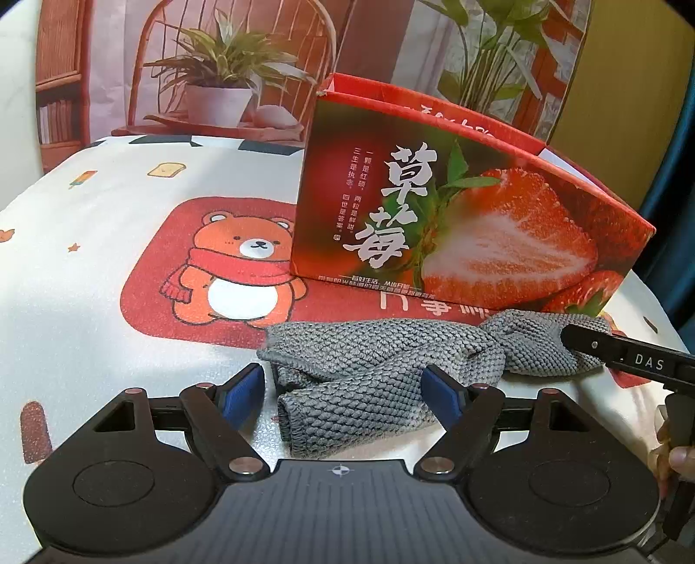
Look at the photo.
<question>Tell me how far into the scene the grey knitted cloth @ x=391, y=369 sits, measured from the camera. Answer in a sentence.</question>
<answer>Along the camera's viewing axis, the grey knitted cloth @ x=391, y=369 is 0.141 meters out.</answer>
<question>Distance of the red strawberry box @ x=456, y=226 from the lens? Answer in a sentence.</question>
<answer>The range from the camera to the red strawberry box @ x=456, y=226 is 0.192 meters.</answer>
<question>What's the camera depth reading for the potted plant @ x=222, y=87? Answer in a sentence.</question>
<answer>The potted plant @ x=222, y=87 sits 0.493 meters from the camera.</answer>
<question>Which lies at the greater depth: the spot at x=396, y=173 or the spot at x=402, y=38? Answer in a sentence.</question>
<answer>Seen from the camera, of the spot at x=396, y=173 and the spot at x=402, y=38 the further one is the spot at x=402, y=38.</answer>
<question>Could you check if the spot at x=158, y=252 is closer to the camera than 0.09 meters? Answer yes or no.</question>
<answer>No.</answer>
